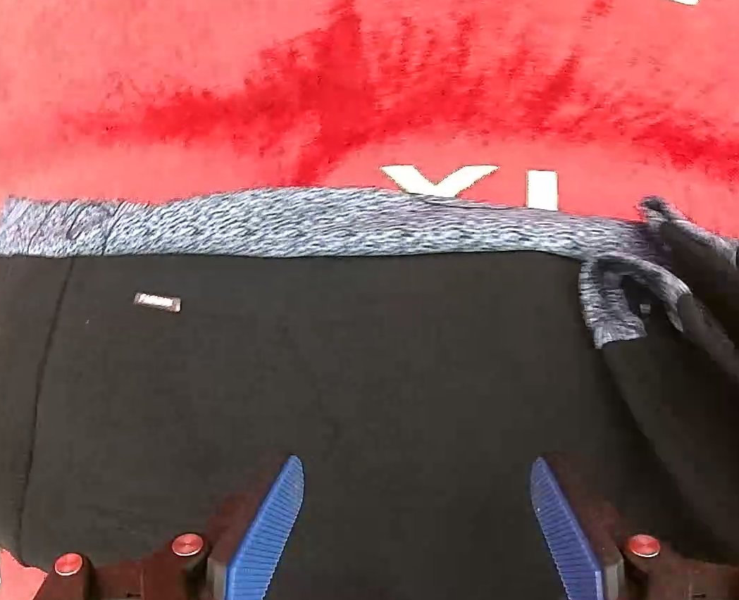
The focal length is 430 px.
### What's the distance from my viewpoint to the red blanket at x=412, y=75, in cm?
about 18.6 cm

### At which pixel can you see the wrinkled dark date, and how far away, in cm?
No wrinkled dark date in view, so I can't say.

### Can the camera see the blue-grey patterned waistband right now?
yes

